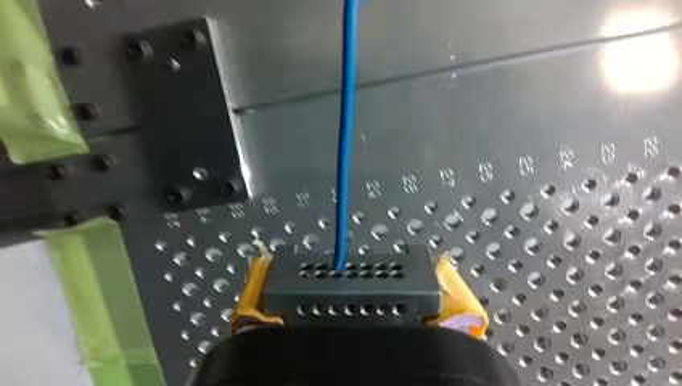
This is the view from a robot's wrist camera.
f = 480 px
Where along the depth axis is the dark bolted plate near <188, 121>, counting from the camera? 26.5cm
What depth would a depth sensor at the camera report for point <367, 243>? 27.4cm
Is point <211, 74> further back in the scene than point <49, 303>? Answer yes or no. no
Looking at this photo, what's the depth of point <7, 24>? 26.4cm
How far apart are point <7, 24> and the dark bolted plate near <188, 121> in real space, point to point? 11.3cm
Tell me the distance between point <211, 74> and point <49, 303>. 18.5cm
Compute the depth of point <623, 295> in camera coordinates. 26.4cm
